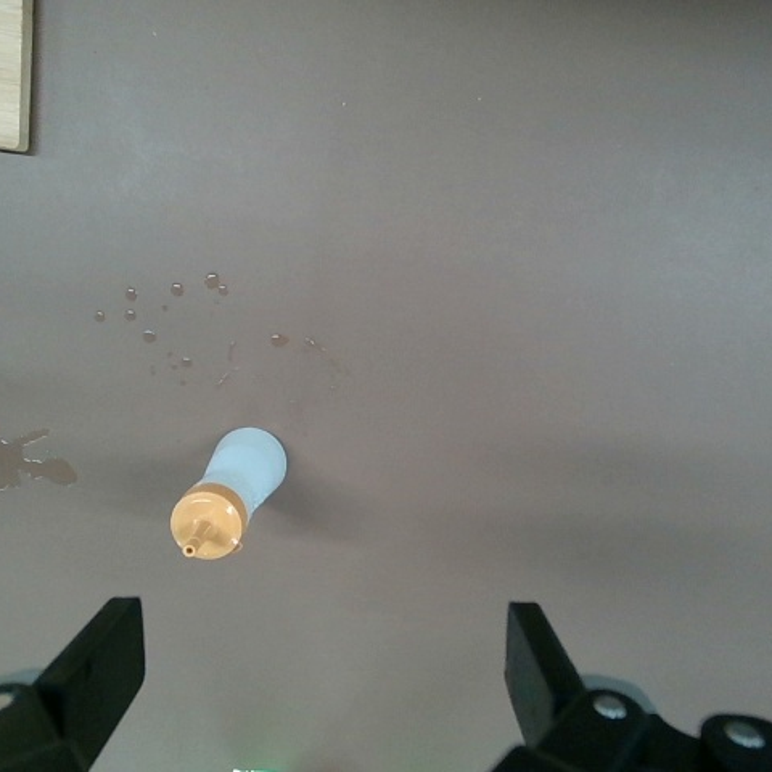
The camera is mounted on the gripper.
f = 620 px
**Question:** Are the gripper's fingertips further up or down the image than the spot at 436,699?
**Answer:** Up

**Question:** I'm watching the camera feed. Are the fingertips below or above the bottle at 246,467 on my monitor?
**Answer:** Below

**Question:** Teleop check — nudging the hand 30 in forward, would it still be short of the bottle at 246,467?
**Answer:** No

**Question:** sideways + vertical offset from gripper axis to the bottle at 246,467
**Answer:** 8.8 cm to the left, then 4.6 cm down

